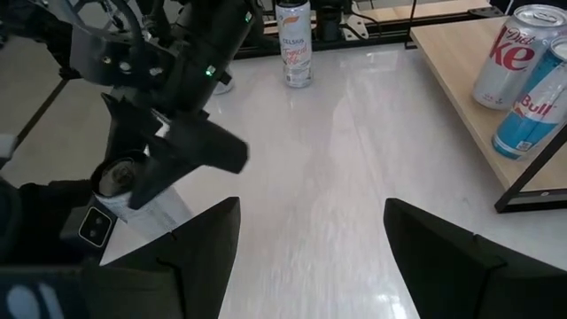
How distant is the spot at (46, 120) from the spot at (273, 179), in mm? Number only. 606
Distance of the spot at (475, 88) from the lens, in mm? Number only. 415
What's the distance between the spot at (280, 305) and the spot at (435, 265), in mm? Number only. 280
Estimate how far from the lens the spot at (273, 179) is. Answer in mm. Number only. 432
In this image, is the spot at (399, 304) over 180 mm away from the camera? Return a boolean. True
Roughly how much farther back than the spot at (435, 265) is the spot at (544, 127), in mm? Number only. 230
